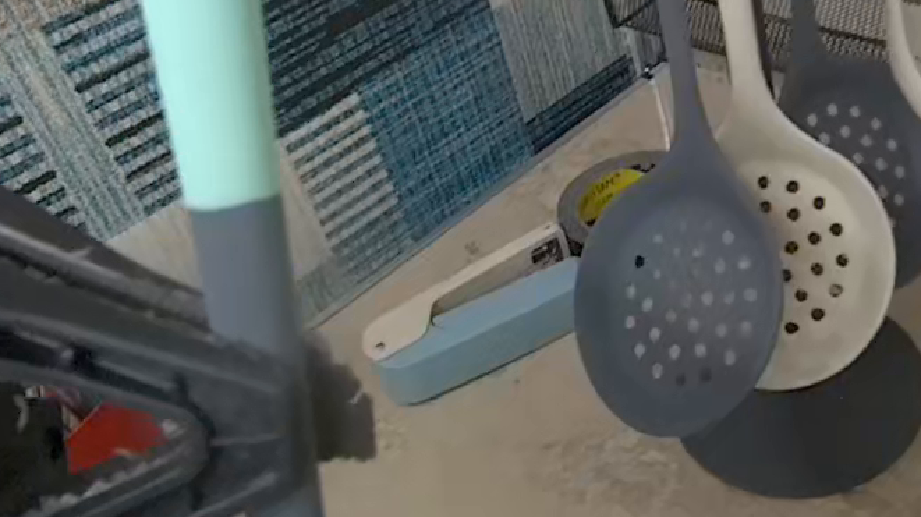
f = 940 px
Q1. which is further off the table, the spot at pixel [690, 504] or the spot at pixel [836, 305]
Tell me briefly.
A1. The one that's higher is the spot at pixel [836, 305].

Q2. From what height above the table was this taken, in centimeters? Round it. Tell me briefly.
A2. The lens's height over the table is 41 cm.

